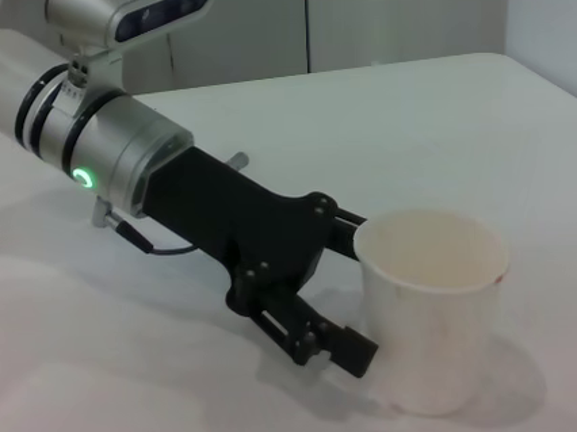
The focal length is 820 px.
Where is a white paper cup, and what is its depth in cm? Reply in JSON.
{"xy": [434, 306], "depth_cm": 42.1}
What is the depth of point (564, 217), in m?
0.639
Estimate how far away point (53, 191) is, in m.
0.707
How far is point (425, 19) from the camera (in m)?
1.455
